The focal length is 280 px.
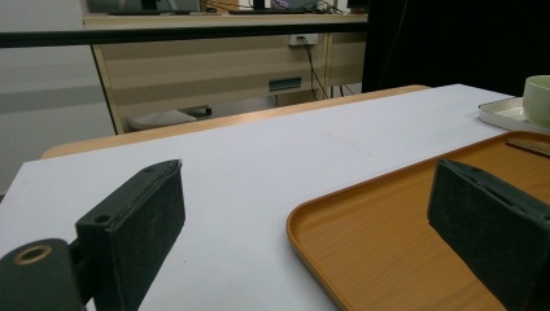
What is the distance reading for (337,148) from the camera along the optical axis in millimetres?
348

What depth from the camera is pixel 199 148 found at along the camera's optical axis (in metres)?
0.349

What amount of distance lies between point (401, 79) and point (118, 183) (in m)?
1.391

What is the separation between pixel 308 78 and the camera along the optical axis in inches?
63.99

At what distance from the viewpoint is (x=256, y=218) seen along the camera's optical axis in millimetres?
232

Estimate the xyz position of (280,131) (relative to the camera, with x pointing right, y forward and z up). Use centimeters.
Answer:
(0.9, 39.7, 3.3)

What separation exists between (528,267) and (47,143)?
4.734ft

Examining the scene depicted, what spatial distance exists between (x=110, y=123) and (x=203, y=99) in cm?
43.0

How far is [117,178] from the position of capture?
0.946 ft

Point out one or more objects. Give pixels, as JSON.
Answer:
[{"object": "bowl", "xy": [538, 100]}]

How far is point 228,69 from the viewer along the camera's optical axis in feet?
4.589

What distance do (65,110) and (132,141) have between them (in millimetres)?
962

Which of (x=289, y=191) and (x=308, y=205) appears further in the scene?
(x=289, y=191)

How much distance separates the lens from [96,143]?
0.400m

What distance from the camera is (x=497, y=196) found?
0.069 meters

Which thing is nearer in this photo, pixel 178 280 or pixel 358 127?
pixel 178 280

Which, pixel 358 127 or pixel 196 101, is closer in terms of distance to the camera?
pixel 358 127

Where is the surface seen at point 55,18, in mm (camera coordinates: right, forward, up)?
(-791, 1005, 492)
